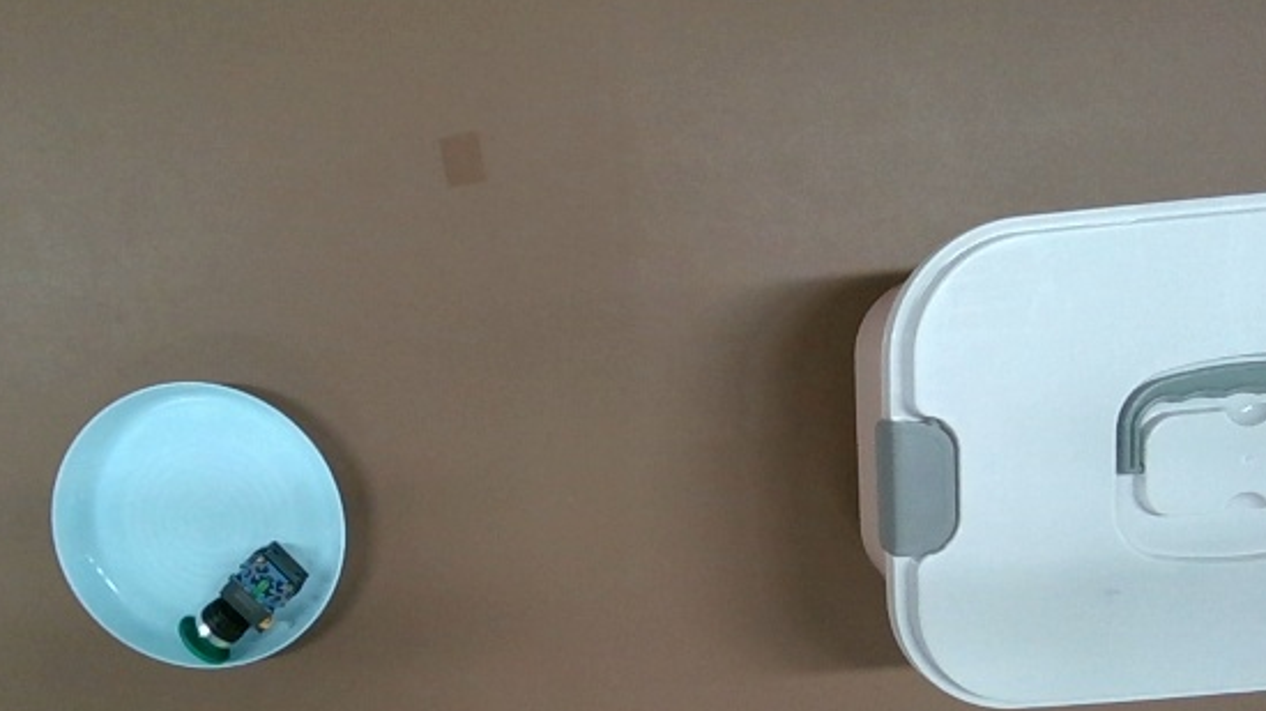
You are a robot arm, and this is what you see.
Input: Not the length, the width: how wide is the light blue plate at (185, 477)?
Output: 184 millimetres
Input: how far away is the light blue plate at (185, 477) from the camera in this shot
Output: 569 millimetres
